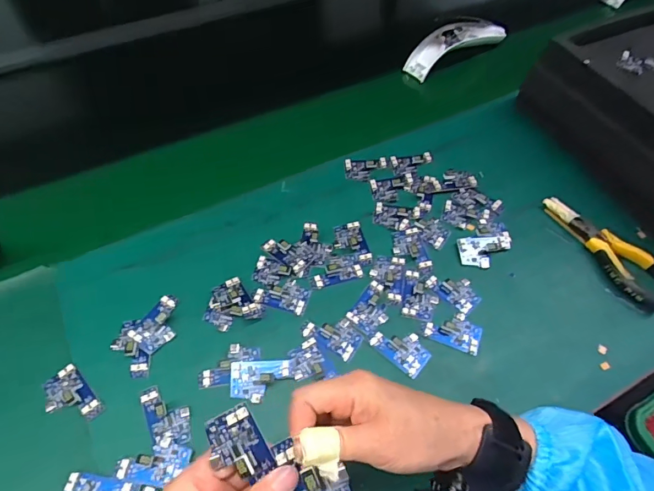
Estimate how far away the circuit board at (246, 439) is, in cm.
28.0
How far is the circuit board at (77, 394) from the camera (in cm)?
39.9
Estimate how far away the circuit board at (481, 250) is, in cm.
49.6
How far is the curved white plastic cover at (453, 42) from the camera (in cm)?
70.8
